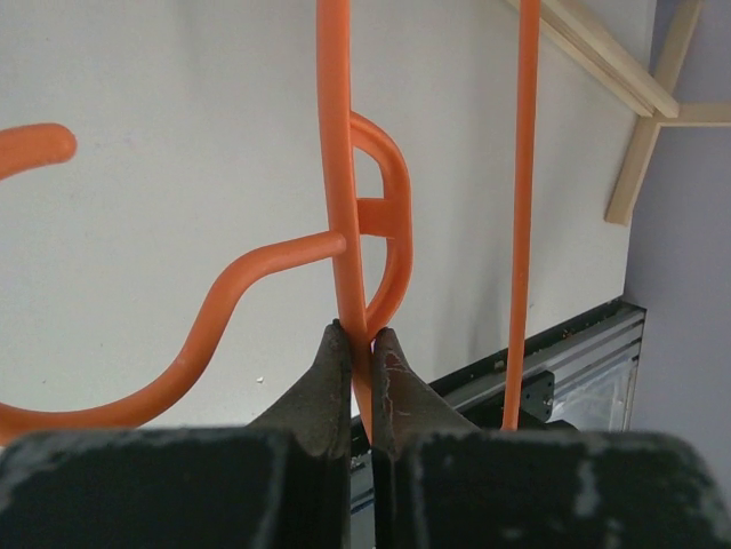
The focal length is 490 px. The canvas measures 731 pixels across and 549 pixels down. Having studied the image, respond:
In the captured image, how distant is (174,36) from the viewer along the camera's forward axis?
0.961 feet

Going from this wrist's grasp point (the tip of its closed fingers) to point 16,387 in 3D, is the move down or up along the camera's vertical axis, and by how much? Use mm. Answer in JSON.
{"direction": "down", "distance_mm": 49}

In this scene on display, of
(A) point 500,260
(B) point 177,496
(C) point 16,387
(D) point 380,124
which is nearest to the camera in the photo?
(B) point 177,496

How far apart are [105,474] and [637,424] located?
872 millimetres

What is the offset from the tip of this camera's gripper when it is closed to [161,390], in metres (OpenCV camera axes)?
(-0.050, 0.010, -0.030)

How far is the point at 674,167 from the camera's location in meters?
0.622

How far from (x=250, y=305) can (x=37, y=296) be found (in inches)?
5.23

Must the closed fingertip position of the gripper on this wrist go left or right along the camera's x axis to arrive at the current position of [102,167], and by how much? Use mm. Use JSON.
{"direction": "left", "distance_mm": 155}

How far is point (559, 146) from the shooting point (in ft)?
1.678

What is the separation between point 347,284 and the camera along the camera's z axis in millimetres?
128

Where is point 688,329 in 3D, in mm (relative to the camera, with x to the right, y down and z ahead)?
(439, 75, 658)

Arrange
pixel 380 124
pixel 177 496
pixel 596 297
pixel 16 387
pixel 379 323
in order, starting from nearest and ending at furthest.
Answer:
1. pixel 177 496
2. pixel 379 323
3. pixel 16 387
4. pixel 380 124
5. pixel 596 297

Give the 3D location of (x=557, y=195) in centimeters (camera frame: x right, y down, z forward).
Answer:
(21.0, -8.6, 53.1)

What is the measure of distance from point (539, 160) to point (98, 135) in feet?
1.306

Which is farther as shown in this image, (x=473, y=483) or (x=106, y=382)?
(x=106, y=382)

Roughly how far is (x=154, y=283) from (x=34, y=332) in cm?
7.2

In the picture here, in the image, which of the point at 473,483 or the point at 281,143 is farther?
the point at 281,143

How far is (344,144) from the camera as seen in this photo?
0.119m

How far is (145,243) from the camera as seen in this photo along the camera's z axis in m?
0.314

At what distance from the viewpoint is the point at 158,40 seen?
289mm

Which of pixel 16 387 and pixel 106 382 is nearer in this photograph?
pixel 16 387

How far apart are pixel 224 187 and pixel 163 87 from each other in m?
0.070

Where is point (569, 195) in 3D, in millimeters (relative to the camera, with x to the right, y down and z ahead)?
(227, -88, 542)

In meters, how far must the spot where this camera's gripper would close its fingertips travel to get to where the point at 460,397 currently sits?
0.404

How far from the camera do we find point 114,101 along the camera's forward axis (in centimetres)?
28.5

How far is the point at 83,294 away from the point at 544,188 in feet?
1.417

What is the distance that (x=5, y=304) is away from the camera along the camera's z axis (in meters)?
0.280
